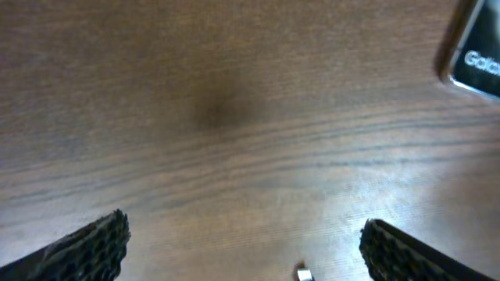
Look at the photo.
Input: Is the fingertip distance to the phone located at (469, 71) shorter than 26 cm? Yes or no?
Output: Yes.
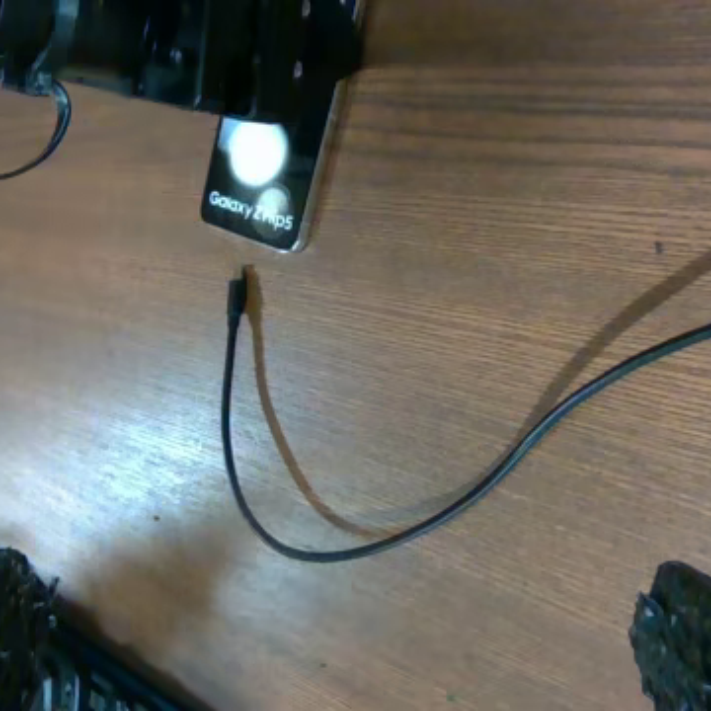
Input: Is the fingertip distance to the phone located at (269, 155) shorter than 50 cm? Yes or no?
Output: Yes.
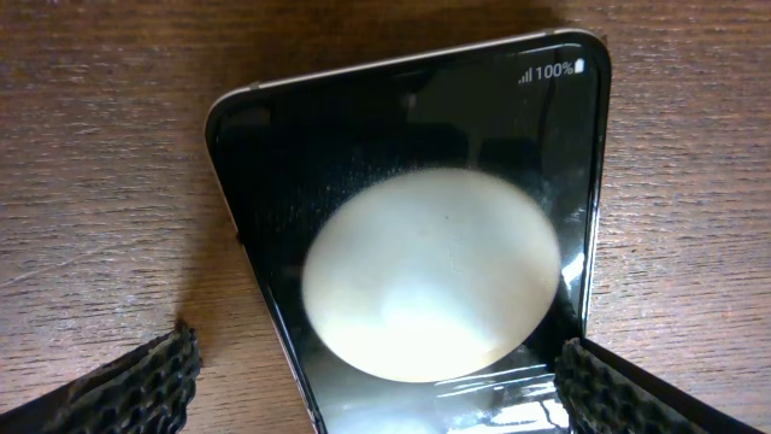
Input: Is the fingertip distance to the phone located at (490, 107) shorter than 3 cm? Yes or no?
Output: No.
